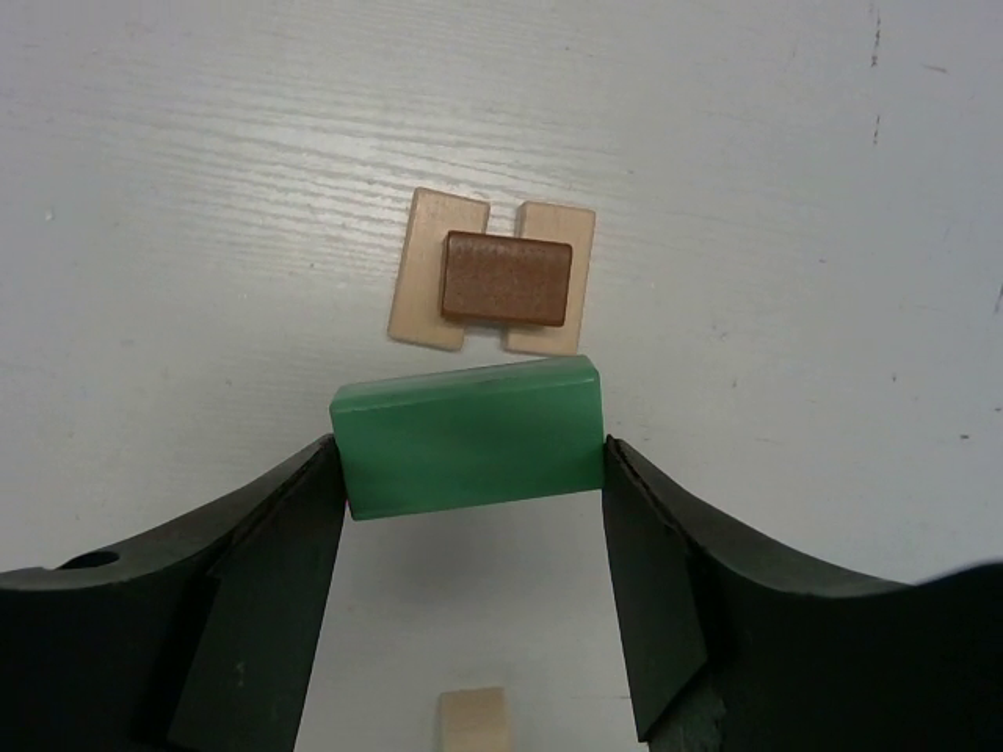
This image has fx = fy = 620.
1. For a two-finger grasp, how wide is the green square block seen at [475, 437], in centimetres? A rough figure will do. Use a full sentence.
The physical width of the green square block seen at [475, 437] comes out to 3 cm.
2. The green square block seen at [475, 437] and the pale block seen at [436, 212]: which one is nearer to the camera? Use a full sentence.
Of the green square block seen at [475, 437] and the pale block seen at [436, 212], the camera is closer to the green square block.
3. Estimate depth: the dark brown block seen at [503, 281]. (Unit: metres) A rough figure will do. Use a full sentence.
Looking through the camera, the dark brown block seen at [503, 281] is about 0.22 m away.
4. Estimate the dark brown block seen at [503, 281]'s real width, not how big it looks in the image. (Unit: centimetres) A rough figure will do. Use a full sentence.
The dark brown block seen at [503, 281] is approximately 3 cm in width.
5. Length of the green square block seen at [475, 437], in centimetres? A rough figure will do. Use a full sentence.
The span of the green square block seen at [475, 437] along its longest direction is 6 cm.
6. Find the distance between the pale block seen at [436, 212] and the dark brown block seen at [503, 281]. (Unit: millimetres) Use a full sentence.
The pale block seen at [436, 212] and the dark brown block seen at [503, 281] are 44 mm apart.
